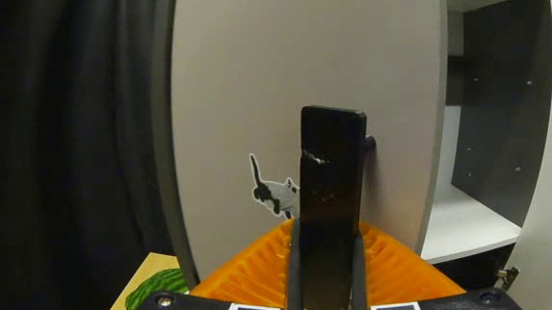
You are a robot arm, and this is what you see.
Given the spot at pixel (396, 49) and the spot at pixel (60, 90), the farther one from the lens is the spot at pixel (60, 90).
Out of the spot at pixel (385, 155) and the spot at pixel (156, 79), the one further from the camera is the spot at pixel (156, 79).
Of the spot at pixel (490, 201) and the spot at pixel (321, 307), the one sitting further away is the spot at pixel (490, 201).
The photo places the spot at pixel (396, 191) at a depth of 14.3 cm.
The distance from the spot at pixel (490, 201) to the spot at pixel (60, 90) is 97.4 cm.
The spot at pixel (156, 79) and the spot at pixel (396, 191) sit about 24.5 cm from each other.
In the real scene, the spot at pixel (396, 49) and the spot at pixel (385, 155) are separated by 5.8 cm, point to point.
